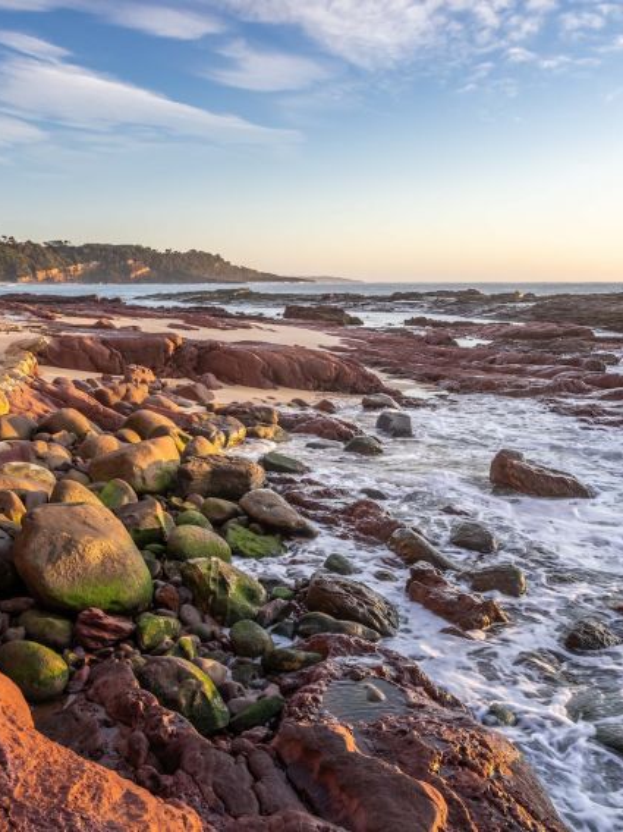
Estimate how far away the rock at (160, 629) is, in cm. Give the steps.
Endpoints: (134, 631), (179, 631)
True size: about 27.0 cm
Apparent size = 179 - 134 = 45 px
Focal length: about 640 px
Depth = focal length * true size / apparent size = 640 * 27.0 / 45 = 384.0 cm
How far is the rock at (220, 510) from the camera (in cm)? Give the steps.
Endpoints: (200, 511), (240, 511)
True size: about 38.3 cm
Apparent size = 240 - 200 = 40 px
Depth = focal length * true size / apparent size = 640 * 38.3 / 40 = 612.8 cm
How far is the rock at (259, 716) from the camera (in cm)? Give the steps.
Endpoints: (231, 731), (283, 698)
True size: about 30.6 cm
Apparent size = sqrt((283 - 231)^2 + (731 - 698)^2) = 62 px
Depth = focal length * true size / apparent size = 640 * 30.6 / 62 = 315.9 cm
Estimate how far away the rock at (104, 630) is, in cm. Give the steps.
Endpoints: (73, 628), (135, 628)
True size: about 35.5 cm
Apparent size = 135 - 73 = 62 px
Depth = focal length * true size / apparent size = 640 * 35.5 / 62 = 366.5 cm
